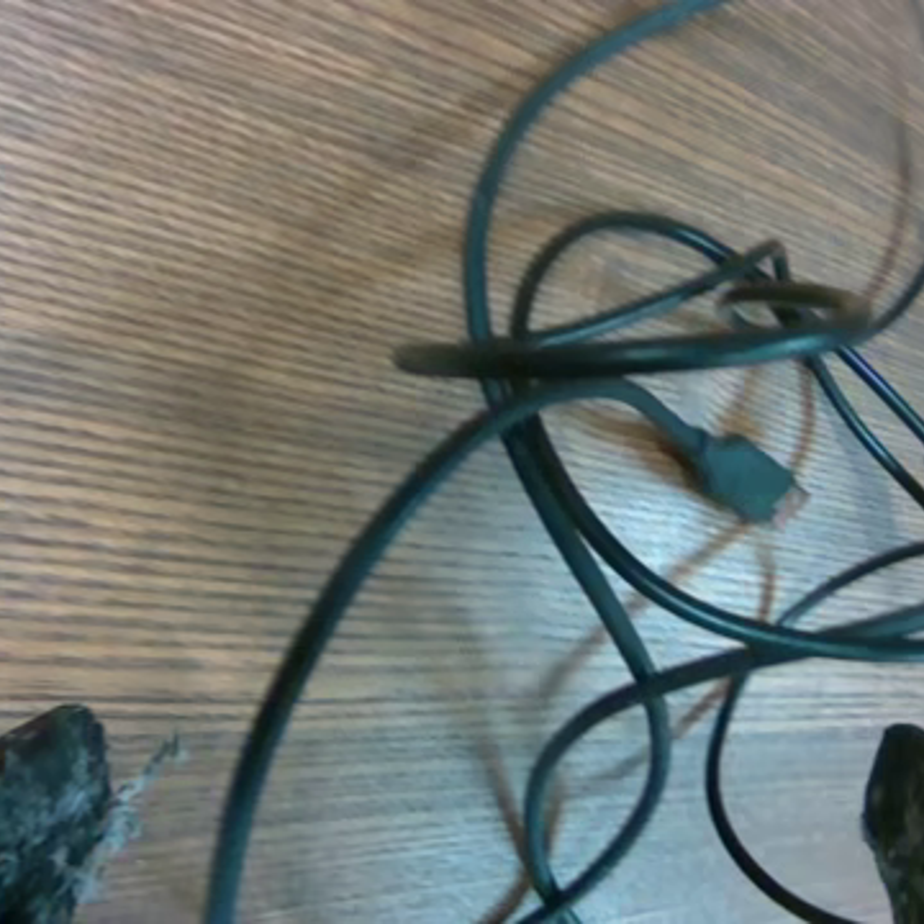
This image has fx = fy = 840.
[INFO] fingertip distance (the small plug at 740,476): 12.0 centimeters
